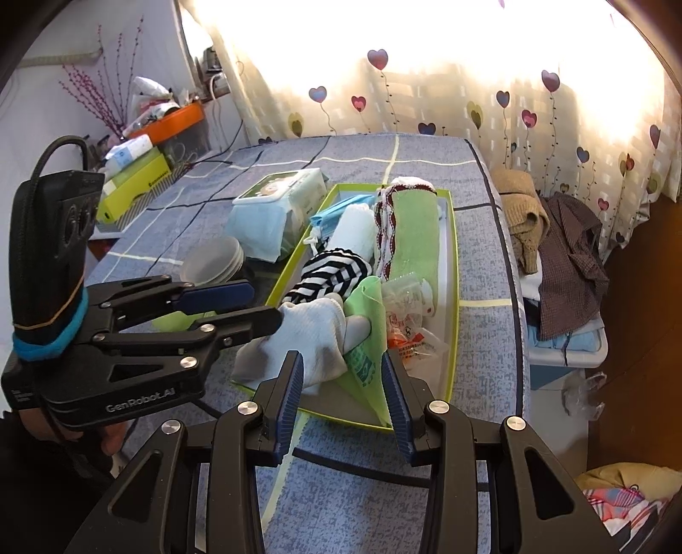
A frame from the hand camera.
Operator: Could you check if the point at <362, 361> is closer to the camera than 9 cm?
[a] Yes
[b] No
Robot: [b]
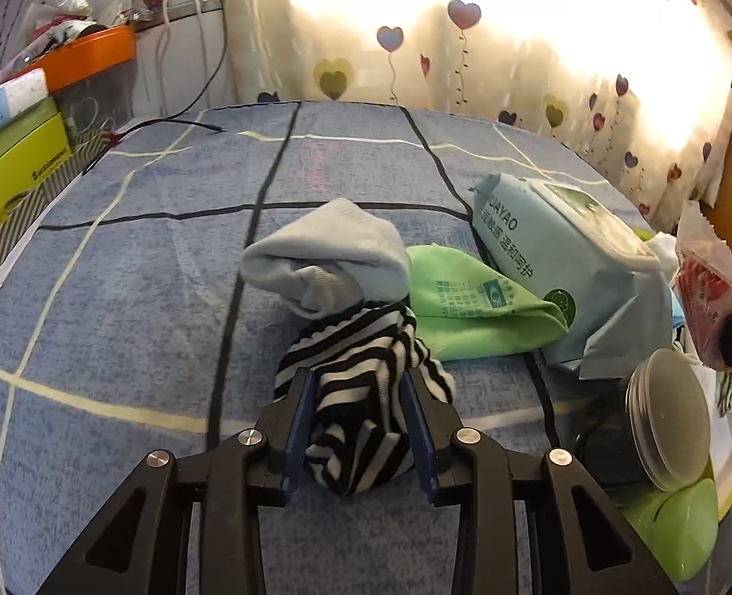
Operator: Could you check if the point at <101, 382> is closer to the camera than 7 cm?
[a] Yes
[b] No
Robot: [b]
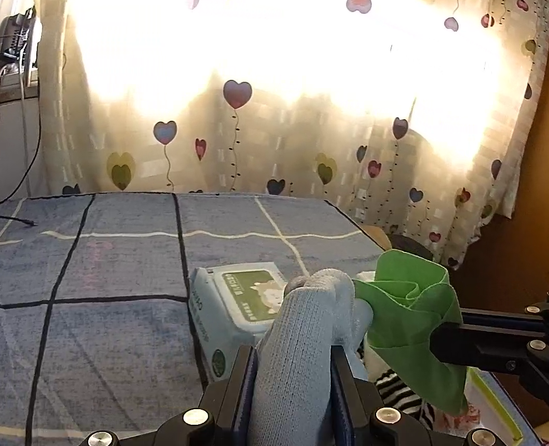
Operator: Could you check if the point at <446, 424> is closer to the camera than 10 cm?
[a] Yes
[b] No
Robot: [b]
